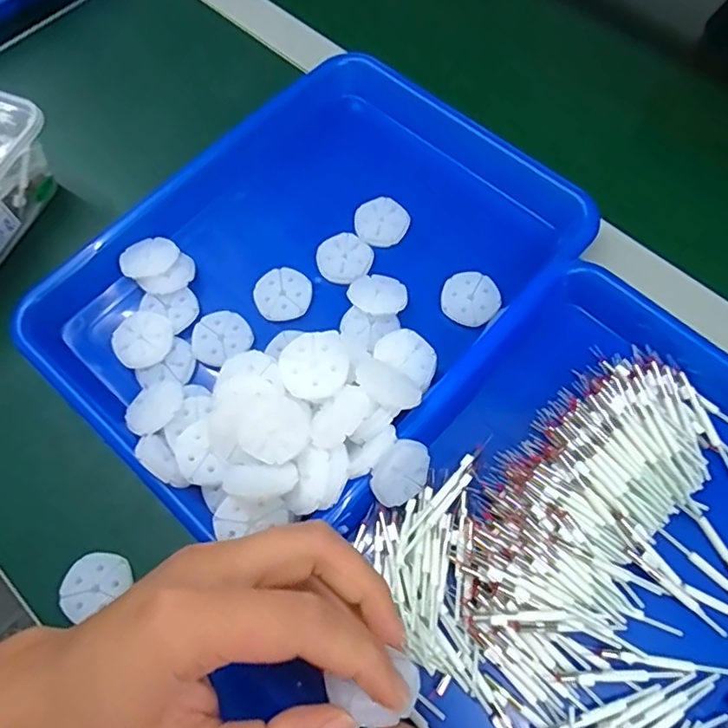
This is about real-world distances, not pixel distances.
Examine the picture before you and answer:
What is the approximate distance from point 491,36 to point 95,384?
4.855 feet

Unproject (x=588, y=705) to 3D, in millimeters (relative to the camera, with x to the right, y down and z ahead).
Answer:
(115, 175, 291)

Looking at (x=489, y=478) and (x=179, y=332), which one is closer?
(x=489, y=478)

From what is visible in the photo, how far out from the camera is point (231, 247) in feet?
1.363

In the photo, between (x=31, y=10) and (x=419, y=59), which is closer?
(x=31, y=10)

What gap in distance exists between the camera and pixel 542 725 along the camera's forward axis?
28.4 cm

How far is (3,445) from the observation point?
0.378 m

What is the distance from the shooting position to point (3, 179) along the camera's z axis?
0.382m

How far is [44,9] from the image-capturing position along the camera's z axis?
20.06 inches

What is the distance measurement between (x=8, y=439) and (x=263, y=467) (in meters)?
0.196

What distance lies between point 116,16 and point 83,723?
567 mm

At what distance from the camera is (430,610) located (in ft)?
0.969

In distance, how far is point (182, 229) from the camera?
0.410 meters

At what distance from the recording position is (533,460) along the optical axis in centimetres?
32.4

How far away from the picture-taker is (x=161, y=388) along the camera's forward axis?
1.151ft

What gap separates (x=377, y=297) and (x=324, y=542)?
0.604ft

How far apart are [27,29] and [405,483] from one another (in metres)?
0.525

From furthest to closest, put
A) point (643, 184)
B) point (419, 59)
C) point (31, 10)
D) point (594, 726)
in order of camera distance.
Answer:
point (419, 59) → point (643, 184) → point (31, 10) → point (594, 726)

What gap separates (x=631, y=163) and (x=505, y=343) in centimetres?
43.2

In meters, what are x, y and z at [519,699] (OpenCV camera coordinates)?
(0.079, 0.171, 0.290)

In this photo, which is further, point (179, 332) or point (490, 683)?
point (179, 332)

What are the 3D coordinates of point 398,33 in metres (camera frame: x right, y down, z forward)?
(0.087, -0.839, 1.443)

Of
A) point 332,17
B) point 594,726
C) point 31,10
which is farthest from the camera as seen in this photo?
point 332,17
